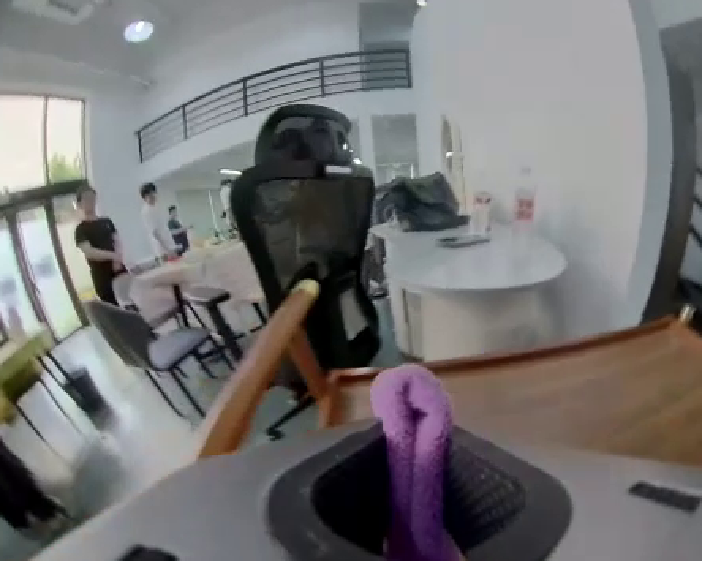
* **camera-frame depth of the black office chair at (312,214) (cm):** 62.9
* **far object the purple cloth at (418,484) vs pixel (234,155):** pixel (234,155)
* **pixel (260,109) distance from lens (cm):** 382.4
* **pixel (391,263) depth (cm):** 53.1
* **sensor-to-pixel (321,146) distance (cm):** 55.5
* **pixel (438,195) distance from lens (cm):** 92.8
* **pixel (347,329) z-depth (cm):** 72.7
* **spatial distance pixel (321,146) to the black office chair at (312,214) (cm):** 17.0
